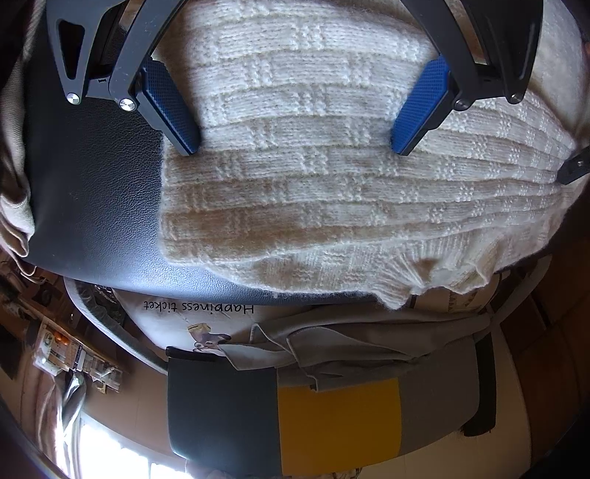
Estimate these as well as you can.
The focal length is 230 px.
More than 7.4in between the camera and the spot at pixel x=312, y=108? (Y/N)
N.

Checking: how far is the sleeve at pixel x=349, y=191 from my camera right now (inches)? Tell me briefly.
That's 5in.

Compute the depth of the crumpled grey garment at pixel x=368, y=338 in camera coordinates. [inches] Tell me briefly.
17in, roughly.

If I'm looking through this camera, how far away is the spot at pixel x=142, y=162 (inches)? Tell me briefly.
That's 5in.

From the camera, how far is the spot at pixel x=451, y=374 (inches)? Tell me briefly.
The spot at pixel x=451, y=374 sits about 20in away.

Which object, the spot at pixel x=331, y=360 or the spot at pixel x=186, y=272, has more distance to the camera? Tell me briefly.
My answer is the spot at pixel x=331, y=360.

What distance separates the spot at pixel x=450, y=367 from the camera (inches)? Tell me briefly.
Estimated at 21in.

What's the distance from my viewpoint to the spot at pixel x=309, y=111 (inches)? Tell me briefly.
It's 4in away.

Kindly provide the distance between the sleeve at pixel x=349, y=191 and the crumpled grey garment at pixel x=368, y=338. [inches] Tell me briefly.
About 17in, straight-line.

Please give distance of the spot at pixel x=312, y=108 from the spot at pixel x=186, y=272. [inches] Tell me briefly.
About 7in apart.

